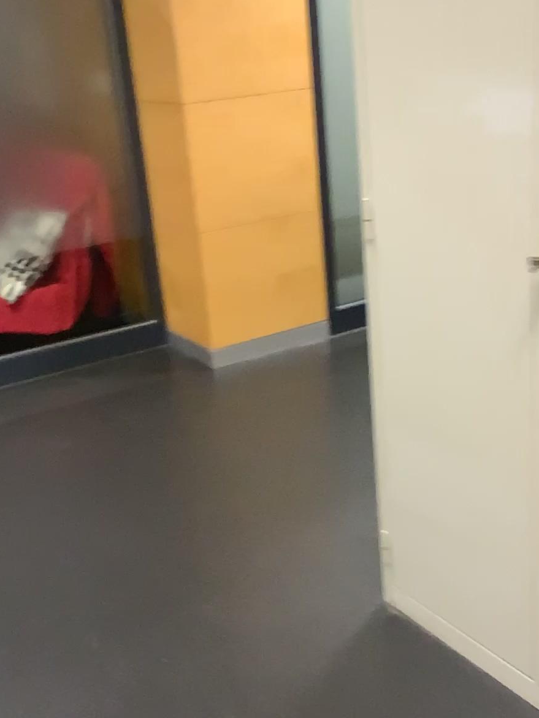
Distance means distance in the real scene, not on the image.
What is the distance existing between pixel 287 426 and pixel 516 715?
1.66 metres

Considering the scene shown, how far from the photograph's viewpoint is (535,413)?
1787mm

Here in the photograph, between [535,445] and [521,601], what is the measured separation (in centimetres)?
36

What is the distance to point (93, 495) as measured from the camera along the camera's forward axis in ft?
10.2

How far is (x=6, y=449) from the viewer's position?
3.49 meters

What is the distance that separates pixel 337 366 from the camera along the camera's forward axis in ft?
13.3

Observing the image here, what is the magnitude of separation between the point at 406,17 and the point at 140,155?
8.40ft

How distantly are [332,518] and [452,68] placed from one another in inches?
58.1

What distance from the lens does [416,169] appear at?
191 cm

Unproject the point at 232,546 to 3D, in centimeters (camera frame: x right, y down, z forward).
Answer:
(-10, 52, 273)

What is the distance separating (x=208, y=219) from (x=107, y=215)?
59 cm

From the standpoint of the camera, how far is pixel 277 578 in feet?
8.38

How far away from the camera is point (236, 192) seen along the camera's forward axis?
402cm

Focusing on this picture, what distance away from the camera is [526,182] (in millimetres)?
1666

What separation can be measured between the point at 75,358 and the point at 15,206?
0.68 meters

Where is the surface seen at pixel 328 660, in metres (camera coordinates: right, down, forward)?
(0.13, 0.68, 2.20)

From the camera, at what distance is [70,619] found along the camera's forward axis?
8.03 feet

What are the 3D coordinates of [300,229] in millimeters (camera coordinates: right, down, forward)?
(136, -564, 4279)
